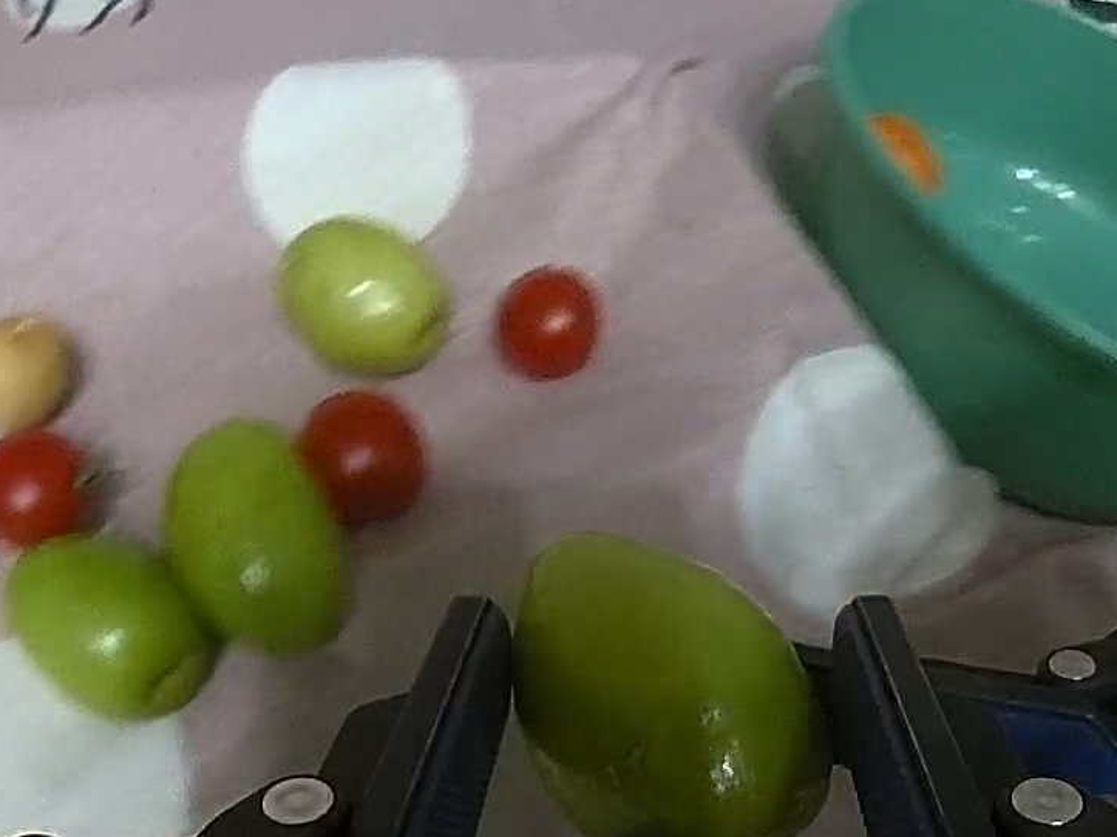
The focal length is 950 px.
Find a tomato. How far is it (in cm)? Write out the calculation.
Location: (365, 456)
Opposite edges: (333, 396), (404, 515)
Apparent size = sqrt((404 - 333)^2 + (515 - 396)^2) = 139 px
Real size ≈ 3.0 cm
Depth = focal length * real size / apparent size = 950 * 3.0 / 139 = 20.5 cm
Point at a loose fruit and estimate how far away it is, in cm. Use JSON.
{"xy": [254, 533], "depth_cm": 16.3}
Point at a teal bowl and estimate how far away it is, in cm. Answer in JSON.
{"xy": [1088, 464], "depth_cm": 22.4}
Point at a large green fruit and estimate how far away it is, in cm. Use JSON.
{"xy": [655, 734], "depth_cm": 10.4}
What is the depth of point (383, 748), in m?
0.087
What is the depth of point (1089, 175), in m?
0.356
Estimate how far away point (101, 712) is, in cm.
14.9
